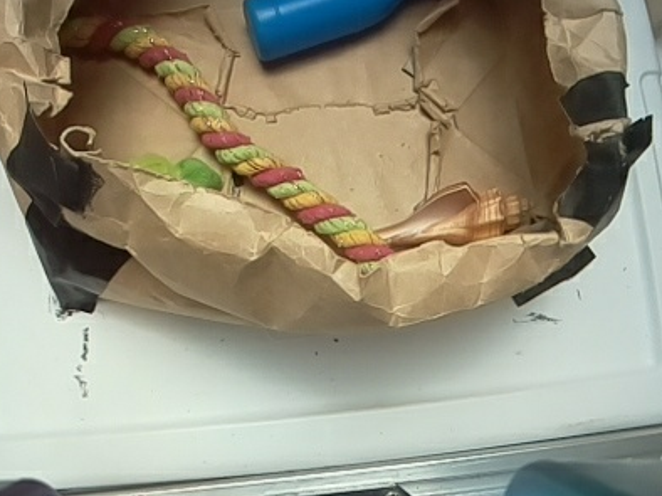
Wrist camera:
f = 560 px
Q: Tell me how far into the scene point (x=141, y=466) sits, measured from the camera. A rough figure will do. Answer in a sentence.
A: The distance between the lens and point (x=141, y=466) is 267 mm.
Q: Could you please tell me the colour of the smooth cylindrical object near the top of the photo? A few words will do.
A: Bright blue
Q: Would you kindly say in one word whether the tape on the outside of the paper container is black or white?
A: Black
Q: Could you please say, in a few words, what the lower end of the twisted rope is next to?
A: A brown spiral seashell
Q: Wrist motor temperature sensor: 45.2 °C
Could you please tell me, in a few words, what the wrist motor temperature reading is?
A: 45.2 °C
